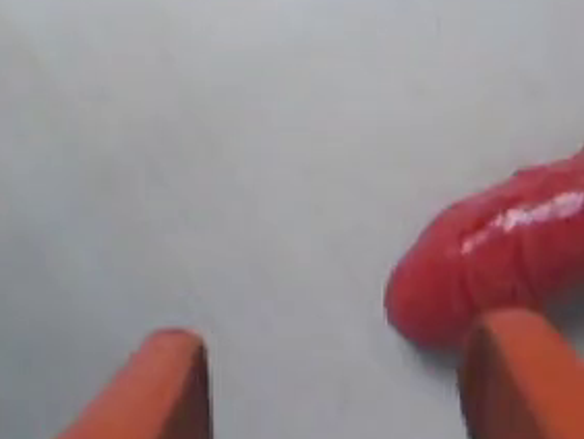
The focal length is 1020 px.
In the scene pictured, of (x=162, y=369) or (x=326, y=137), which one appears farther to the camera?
(x=326, y=137)

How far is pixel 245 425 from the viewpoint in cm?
24.1

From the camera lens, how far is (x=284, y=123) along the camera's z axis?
0.243 metres

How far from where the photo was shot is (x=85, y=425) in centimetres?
9.6

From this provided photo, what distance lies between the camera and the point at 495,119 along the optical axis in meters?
0.231

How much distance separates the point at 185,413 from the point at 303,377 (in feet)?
0.443

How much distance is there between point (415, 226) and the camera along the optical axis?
0.768ft

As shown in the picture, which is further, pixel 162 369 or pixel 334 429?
pixel 334 429

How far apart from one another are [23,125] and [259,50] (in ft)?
0.208

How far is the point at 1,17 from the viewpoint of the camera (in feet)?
0.864

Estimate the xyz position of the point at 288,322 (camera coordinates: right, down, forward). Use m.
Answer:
(-0.001, 0.024, 0.240)

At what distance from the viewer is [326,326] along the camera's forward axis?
0.238 m

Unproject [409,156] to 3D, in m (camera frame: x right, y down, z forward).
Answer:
(0.027, -0.015, 0.236)

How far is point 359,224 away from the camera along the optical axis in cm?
23.7

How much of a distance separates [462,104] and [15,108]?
113mm

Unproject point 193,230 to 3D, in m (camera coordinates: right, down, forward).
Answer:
(-0.023, 0.003, 0.247)

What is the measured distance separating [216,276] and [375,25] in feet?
0.232

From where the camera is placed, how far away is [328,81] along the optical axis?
241 millimetres

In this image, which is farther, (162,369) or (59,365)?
(59,365)

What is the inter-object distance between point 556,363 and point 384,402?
0.443 feet

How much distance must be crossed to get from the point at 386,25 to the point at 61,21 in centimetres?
8.4
